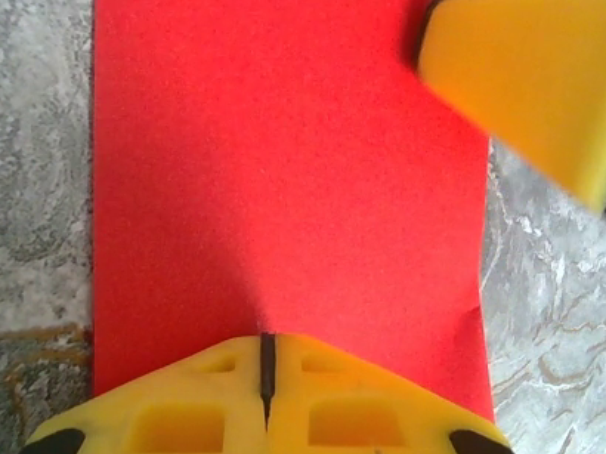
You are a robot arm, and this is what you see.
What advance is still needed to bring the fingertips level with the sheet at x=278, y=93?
~1.5 centimeters
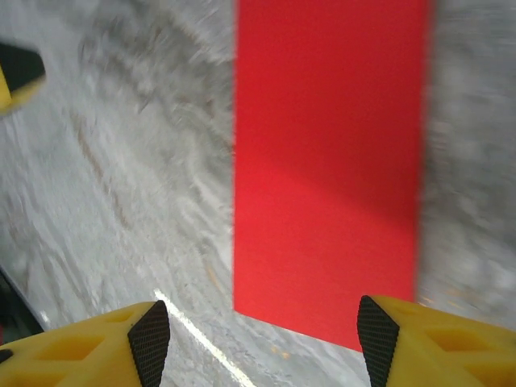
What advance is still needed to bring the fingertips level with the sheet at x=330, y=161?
~7.7 centimeters
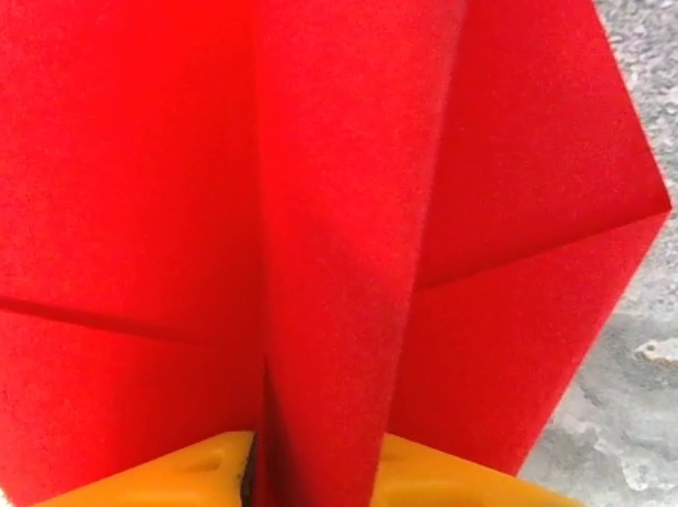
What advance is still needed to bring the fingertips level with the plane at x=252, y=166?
~1.5 centimeters
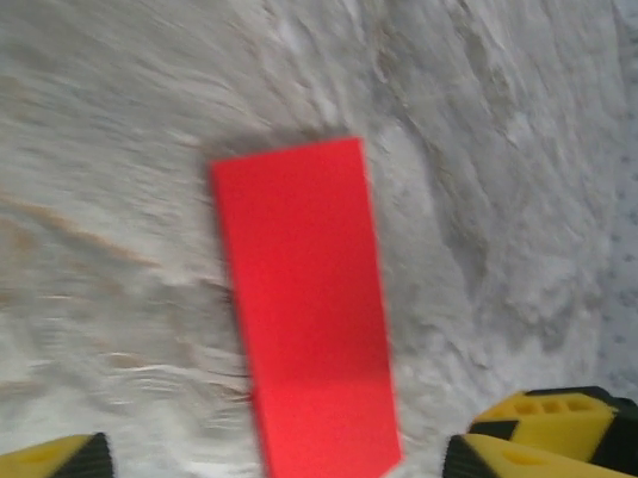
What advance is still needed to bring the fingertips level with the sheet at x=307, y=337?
~12.2 centimeters
